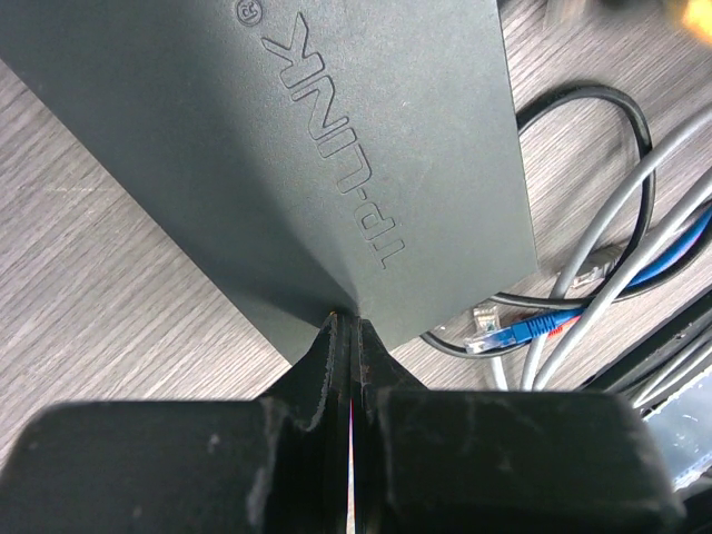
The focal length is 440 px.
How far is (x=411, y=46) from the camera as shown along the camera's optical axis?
4.09 inches

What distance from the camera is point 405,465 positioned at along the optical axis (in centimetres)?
3.1

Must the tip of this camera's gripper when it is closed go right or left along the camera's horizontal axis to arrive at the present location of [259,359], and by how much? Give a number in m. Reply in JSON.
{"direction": "left", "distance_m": 0.037}

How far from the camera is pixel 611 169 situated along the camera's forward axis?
204mm

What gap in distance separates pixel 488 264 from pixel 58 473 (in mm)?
144

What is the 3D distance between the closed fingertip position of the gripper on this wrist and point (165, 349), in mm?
70

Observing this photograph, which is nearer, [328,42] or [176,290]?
[328,42]

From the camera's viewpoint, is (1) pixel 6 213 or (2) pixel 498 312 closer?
(1) pixel 6 213

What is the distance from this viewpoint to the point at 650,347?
346mm

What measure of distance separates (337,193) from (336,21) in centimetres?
4.2

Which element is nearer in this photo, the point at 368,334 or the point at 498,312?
the point at 368,334

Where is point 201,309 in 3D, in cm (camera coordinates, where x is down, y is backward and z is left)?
(1.5, -15.8, 5.6)

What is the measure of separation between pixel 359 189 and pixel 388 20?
0.140 ft

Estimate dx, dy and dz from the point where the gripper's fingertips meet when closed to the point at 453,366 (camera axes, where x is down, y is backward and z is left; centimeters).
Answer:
(3.7, -9.8, -5.8)

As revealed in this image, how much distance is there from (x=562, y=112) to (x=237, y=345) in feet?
0.522

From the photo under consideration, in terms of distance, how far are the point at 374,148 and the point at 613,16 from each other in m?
0.114

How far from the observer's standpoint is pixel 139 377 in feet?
0.536

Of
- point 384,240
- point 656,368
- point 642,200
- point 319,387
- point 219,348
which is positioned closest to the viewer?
point 319,387

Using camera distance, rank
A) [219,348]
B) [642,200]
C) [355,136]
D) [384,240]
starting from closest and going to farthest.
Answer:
[355,136], [384,240], [219,348], [642,200]

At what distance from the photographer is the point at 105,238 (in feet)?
0.425

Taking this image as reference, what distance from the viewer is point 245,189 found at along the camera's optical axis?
114 mm

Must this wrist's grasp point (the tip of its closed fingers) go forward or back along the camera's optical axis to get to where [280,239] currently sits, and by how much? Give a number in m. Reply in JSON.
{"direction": "back", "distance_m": 0.024}

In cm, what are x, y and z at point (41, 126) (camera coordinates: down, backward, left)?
(-3.6, -10.8, 7.9)

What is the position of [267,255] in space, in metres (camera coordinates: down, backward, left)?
(-0.004, -0.128, 0.026)

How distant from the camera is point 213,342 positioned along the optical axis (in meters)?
0.168

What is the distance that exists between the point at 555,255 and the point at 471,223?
0.105 m

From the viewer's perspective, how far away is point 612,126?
0.616 feet
